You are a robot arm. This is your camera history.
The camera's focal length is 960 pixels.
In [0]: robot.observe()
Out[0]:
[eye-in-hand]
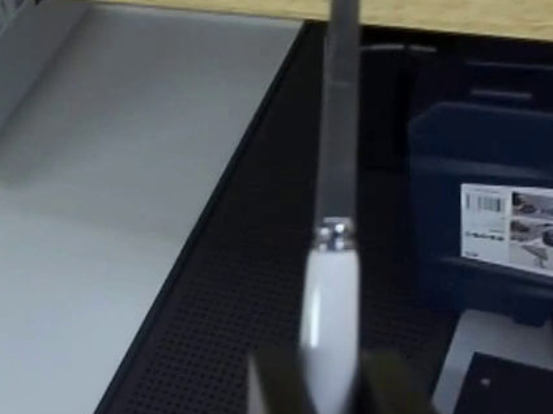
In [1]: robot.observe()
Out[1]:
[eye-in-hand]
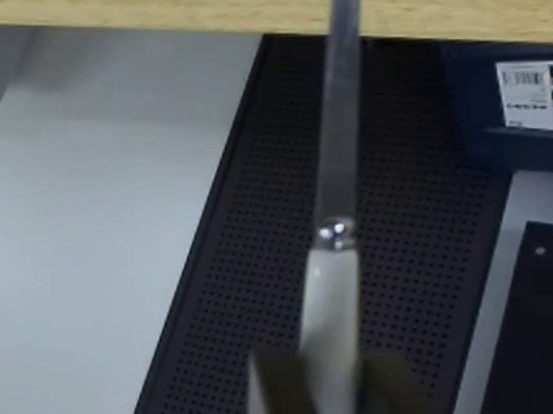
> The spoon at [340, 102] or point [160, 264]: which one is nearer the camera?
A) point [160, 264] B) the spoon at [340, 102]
B
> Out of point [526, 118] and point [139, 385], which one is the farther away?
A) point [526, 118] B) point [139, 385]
B
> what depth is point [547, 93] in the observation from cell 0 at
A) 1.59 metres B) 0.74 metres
B
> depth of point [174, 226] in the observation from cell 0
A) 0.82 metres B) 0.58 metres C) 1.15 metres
C
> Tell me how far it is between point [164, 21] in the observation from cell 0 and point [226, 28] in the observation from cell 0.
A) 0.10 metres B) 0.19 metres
A
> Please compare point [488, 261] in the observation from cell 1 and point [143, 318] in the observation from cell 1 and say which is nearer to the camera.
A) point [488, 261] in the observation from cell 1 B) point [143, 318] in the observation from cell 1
A
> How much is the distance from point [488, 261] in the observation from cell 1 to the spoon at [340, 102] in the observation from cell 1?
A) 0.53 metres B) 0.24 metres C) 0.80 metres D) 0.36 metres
C
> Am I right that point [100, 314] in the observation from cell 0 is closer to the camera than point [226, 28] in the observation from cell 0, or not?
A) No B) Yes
B
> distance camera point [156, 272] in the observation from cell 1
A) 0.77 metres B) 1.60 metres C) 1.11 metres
C
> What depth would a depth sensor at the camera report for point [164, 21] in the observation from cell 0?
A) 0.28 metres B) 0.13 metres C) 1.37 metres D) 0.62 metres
C
